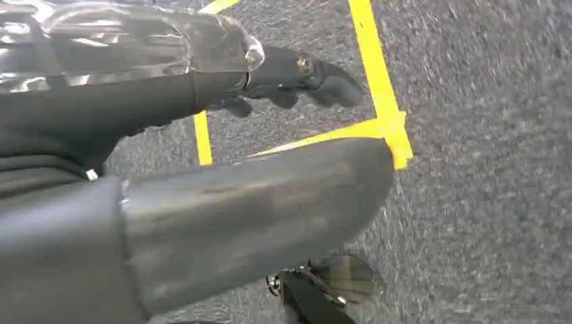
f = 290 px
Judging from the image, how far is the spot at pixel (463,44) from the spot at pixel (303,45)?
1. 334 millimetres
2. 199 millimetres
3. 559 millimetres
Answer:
1
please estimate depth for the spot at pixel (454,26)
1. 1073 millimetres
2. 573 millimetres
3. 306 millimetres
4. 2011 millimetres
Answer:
2
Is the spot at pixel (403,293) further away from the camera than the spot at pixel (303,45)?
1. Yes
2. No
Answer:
2
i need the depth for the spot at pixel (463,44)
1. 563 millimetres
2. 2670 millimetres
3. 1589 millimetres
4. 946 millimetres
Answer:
1
